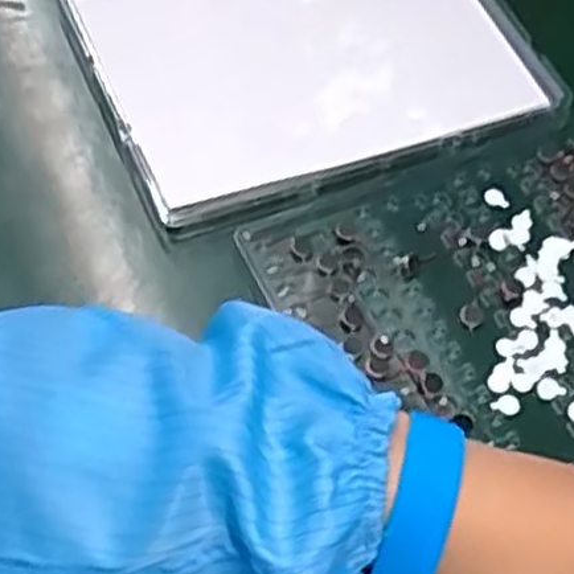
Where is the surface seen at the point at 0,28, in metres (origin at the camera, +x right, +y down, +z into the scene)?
(-0.149, -0.132, 0.500)

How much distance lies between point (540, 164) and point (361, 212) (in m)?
0.093

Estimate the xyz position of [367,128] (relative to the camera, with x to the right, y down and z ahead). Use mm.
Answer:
(38, -73, 455)

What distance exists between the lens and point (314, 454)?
0.898 feet

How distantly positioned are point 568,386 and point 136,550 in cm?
20.9

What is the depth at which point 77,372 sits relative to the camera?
0.289 m

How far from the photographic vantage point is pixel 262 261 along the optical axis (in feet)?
1.367

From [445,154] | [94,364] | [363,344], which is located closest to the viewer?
[94,364]

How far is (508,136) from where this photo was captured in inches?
18.20

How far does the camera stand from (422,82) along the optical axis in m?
0.470

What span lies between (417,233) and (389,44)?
115mm

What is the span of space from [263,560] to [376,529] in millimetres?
39

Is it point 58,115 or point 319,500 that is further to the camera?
point 58,115

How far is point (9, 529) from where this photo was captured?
0.908 feet

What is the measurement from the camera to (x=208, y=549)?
0.890ft

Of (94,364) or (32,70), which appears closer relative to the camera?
(94,364)

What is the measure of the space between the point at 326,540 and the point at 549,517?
0.072m

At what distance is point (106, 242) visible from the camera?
42.2 cm

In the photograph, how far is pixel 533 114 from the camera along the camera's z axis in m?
0.467

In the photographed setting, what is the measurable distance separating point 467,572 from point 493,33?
1.003 feet

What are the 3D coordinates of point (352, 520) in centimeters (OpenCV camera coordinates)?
(1.9, 6.8, 26.3)

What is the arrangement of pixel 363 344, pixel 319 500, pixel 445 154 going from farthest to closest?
1. pixel 445 154
2. pixel 363 344
3. pixel 319 500
